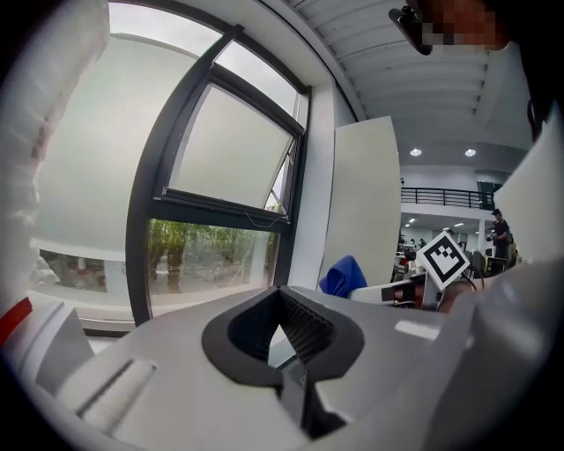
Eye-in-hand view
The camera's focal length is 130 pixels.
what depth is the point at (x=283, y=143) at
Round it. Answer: Roughly 43 inches.
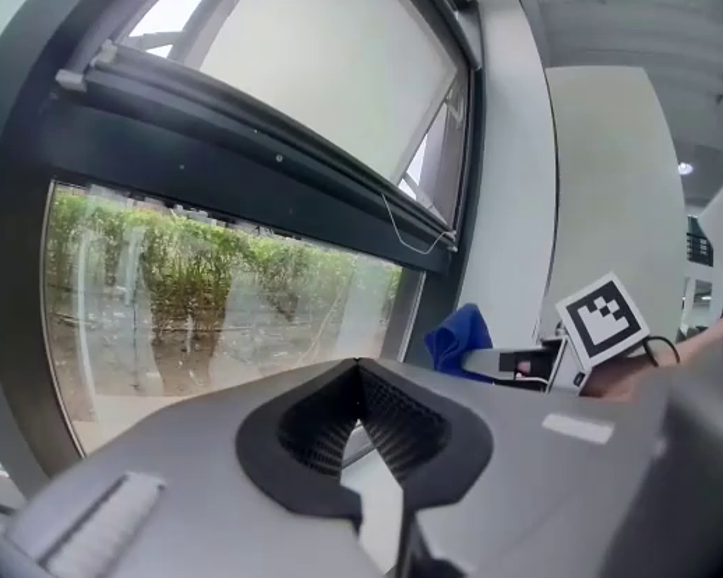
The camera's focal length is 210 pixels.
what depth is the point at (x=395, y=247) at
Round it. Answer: Roughly 16 inches.
